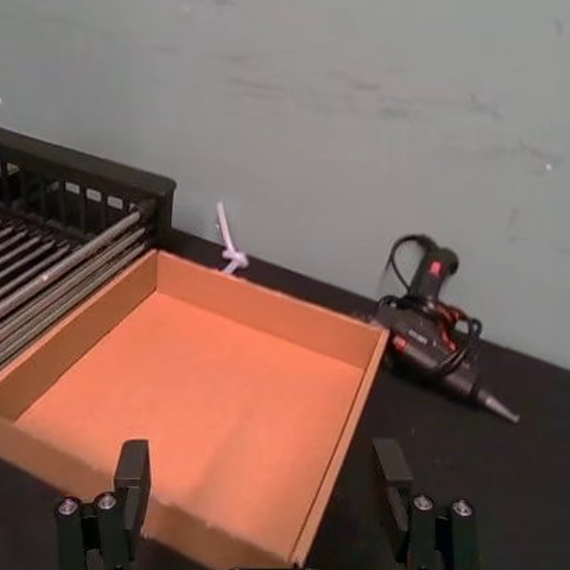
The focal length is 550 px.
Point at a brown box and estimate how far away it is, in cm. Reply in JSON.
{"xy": [59, 370], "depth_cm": 37.0}
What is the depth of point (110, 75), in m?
0.53
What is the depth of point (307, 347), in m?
0.43
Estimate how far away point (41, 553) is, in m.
0.28
